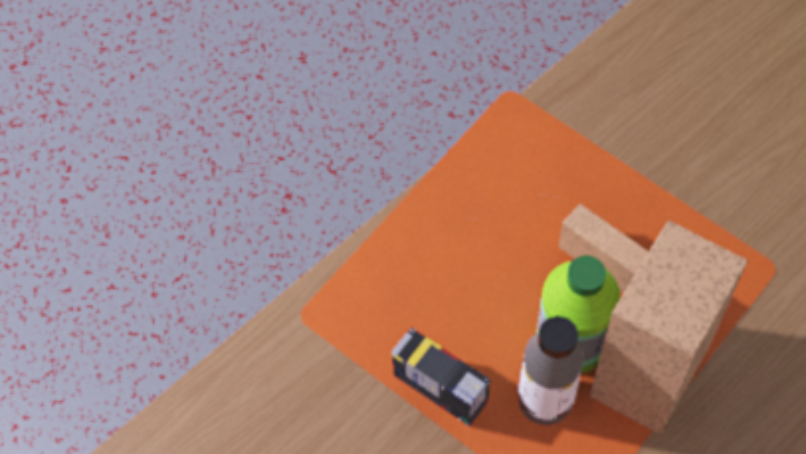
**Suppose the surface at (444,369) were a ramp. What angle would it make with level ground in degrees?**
1

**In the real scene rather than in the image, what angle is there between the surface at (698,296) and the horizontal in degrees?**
0

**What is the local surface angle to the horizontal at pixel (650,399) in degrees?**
90

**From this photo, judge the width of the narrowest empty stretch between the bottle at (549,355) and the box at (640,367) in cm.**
1.4

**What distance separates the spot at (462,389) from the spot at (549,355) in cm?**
9.9

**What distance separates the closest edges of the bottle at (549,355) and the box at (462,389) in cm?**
2.6

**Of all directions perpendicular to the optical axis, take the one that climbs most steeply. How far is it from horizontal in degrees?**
28

